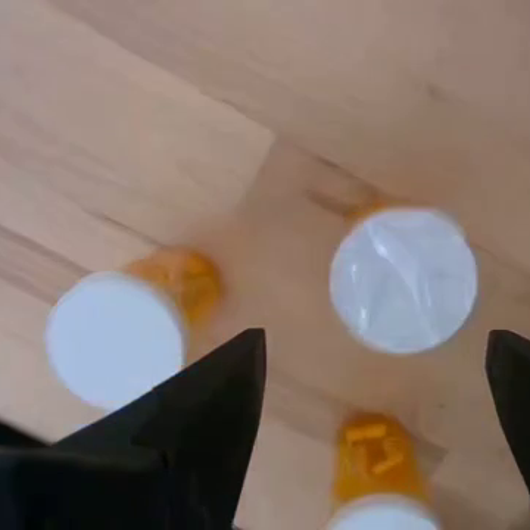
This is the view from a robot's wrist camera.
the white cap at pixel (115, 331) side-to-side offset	8.5 centimetres to the left
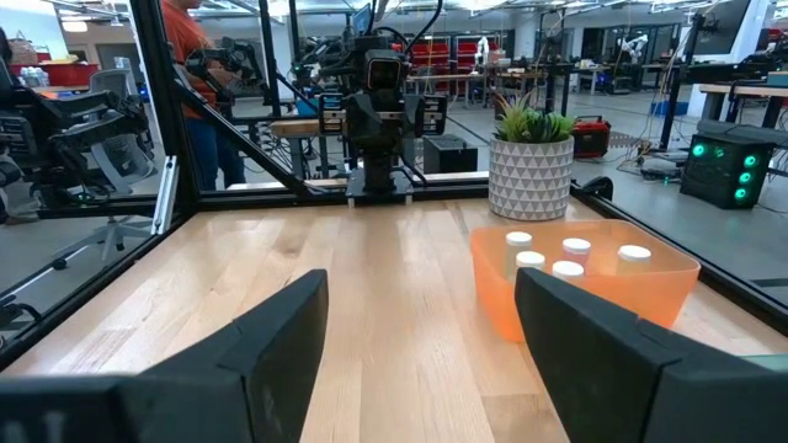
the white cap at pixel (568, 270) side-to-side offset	15.2 centimetres to the right
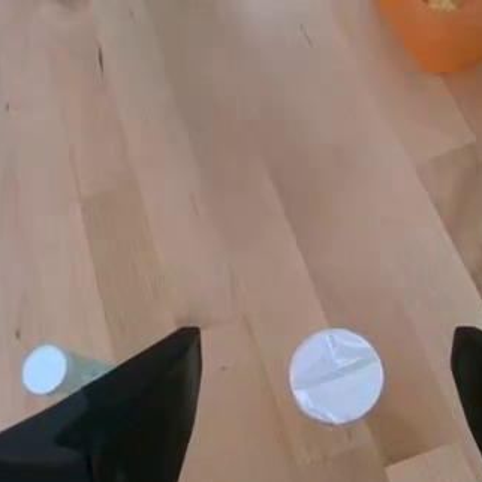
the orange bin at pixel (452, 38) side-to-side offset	10.2 centimetres to the right
